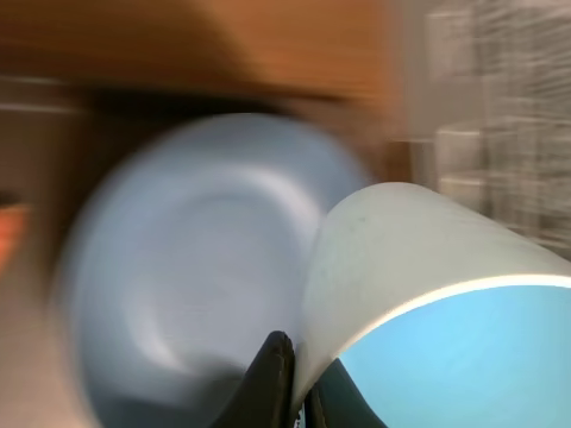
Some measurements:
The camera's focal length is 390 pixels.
Q: Camera distance of pixel (66, 316)?
A. 0.199 meters B. 0.124 meters C. 0.321 meters
A: A
Q: Say which is nearer to the lens: pixel (112, 323) or pixel (343, 112).
A. pixel (343, 112) B. pixel (112, 323)
A: B
Q: Please determine how far apart pixel (66, 316) and pixel (85, 360) are.
A. 0.013 meters B. 0.026 meters
A: B
Q: what depth is pixel (85, 360) at
A. 0.445 meters B. 0.043 meters C. 0.204 meters D. 0.094 meters
A: C
Q: Depth estimate for pixel (363, 124), please.
A. 0.336 meters B. 0.163 meters
A: A
